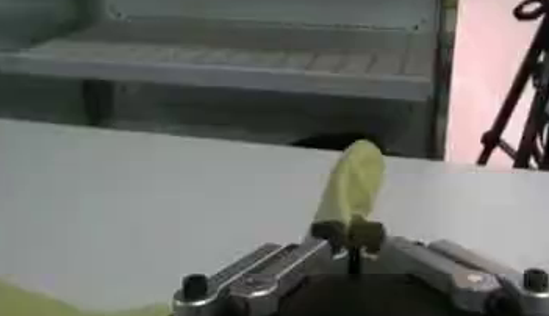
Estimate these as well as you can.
camera depth of pixel (114, 3) - 1.41 meters
pixel (351, 119) compared to pixel (139, 219), nearer - Pixel (139, 219)
distant one of pixel (380, 132), pixel (110, 94) - Pixel (110, 94)
